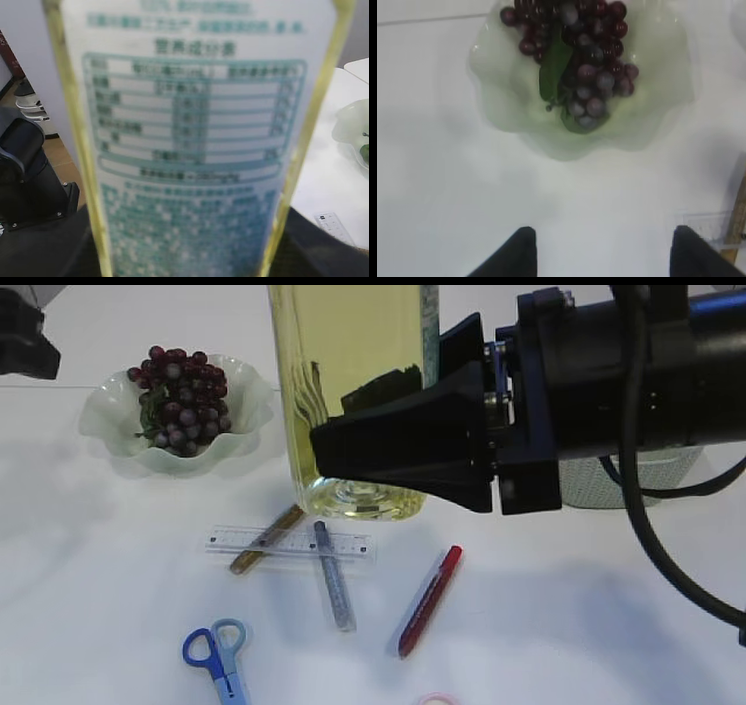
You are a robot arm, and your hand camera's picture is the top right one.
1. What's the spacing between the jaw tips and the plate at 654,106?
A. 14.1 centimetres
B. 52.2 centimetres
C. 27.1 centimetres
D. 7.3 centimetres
C.
